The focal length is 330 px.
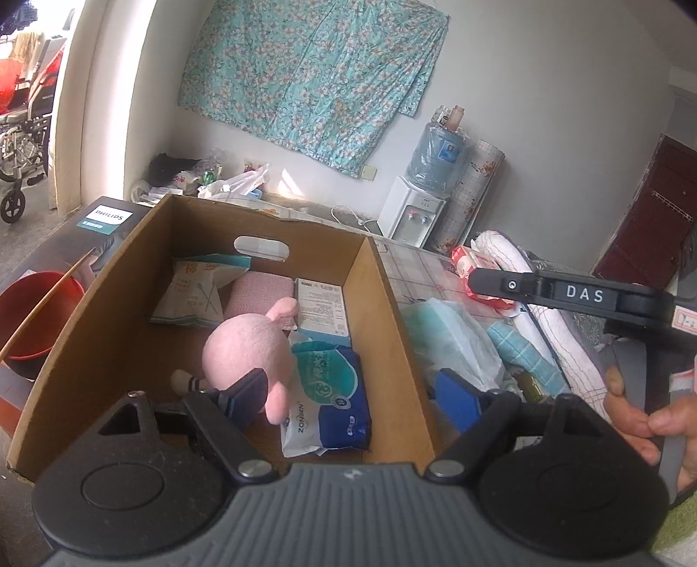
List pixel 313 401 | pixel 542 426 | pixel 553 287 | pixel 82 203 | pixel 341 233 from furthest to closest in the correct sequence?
pixel 82 203 > pixel 341 233 > pixel 313 401 > pixel 553 287 > pixel 542 426

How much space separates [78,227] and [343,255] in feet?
1.790

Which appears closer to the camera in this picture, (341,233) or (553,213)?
(341,233)

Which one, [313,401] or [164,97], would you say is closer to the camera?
[313,401]

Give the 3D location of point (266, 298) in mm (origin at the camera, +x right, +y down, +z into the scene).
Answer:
(-112, -2, 425)

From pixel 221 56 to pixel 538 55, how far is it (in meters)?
1.964

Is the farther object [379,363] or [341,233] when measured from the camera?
[341,233]

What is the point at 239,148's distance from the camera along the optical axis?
1.728 metres

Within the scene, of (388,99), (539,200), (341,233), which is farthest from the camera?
(539,200)

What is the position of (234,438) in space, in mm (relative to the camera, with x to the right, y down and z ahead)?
(-28, 33, 70)

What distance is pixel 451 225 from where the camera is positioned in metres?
2.034

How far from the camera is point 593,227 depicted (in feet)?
7.559

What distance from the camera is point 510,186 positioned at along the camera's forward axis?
2.033 meters

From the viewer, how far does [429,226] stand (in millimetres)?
1936

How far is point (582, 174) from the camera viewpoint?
1979mm

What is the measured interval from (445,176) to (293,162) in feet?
2.994

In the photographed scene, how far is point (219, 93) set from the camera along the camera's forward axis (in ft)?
4.820

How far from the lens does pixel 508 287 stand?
19.7cm

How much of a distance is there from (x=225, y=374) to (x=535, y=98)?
2.381 metres

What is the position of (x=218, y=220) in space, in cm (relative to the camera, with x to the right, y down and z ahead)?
(-17.9, -10.8, 40.6)

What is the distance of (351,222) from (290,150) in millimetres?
590

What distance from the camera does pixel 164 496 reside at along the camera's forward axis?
0.047 metres

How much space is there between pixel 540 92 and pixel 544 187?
0.734m
